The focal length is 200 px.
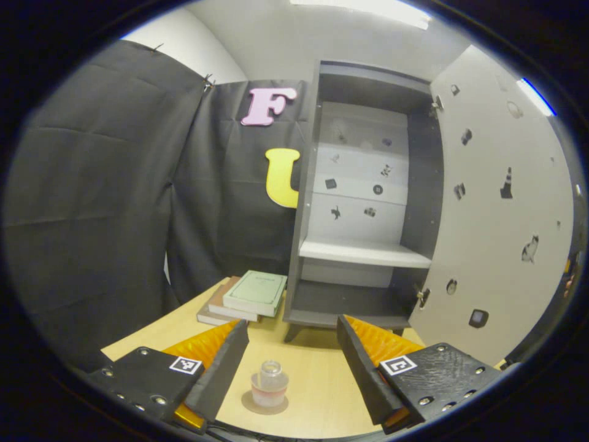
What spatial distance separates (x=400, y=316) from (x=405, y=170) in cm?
59.6

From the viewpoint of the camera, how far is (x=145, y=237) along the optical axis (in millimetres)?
738

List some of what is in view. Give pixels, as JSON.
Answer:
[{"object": "wooden table", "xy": [325, 393]}, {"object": "cabinet door", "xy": [496, 215]}, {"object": "round coaster", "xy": [251, 403]}]

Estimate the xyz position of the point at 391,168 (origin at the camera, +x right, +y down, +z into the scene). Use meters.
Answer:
(0.378, -0.232, 0.670)

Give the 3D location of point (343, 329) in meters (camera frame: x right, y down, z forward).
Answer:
(0.037, 0.092, 0.122)

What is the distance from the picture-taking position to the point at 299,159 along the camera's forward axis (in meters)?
0.892

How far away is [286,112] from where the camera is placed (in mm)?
939

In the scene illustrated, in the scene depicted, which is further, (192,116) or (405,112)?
(192,116)

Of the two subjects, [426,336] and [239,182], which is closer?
[426,336]

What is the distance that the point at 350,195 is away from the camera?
0.701 m

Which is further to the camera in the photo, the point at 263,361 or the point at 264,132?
the point at 264,132

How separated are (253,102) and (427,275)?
1262 mm

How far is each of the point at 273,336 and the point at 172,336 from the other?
12.91 inches

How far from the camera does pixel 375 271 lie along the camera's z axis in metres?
0.685

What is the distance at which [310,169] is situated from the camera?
47.4 cm

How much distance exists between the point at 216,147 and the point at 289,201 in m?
0.543

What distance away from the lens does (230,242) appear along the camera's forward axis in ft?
3.064

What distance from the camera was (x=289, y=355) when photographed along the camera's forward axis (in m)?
0.436
